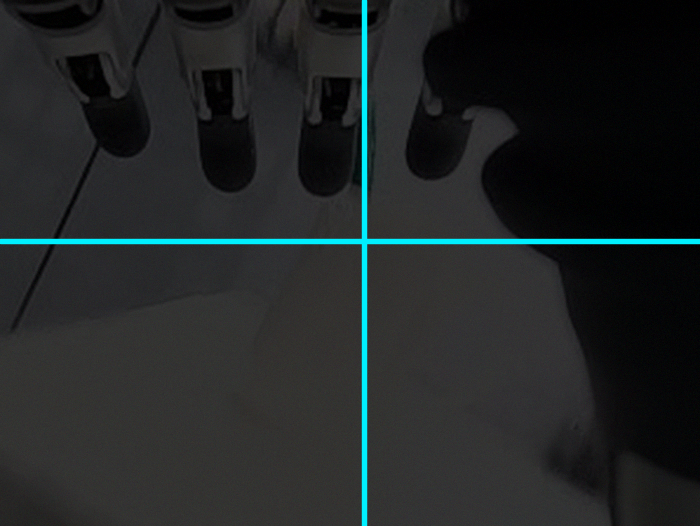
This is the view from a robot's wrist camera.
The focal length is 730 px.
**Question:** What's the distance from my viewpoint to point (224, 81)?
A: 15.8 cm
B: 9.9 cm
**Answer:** A

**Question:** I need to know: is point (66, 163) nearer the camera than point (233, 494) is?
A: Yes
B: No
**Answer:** B

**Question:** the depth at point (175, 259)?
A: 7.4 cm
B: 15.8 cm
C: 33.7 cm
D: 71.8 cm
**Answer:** D

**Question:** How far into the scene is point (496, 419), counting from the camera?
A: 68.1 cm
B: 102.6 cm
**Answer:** A

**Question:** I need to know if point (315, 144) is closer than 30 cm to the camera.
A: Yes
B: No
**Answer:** A

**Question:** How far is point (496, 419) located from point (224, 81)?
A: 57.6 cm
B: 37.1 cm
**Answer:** A

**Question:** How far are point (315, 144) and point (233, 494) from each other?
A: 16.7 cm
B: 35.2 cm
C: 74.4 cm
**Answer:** A

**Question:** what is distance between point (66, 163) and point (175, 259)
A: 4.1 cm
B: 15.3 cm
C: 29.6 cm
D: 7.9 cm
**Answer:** B

